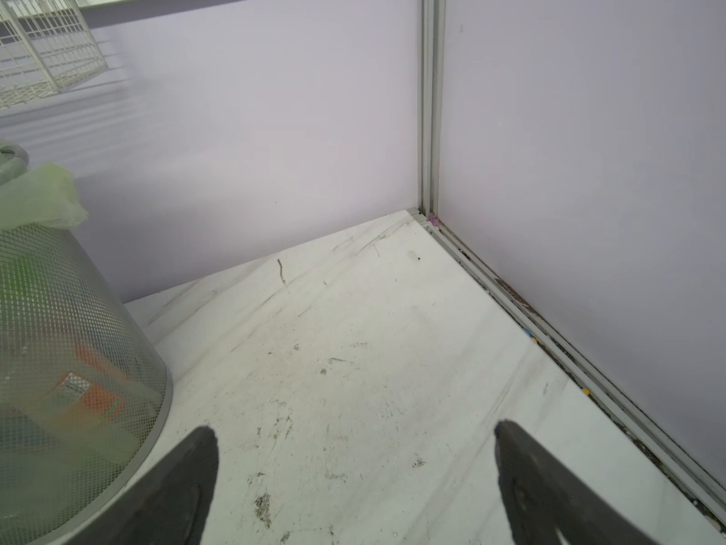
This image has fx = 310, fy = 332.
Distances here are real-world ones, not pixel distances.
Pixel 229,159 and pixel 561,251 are 0.500 m apart.
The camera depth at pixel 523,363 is 0.374 m.
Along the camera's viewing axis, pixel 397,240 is 0.570 m out.
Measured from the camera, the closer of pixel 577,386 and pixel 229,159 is pixel 577,386.
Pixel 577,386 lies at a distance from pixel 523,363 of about 0.054 m.
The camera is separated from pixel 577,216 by 0.364 m.
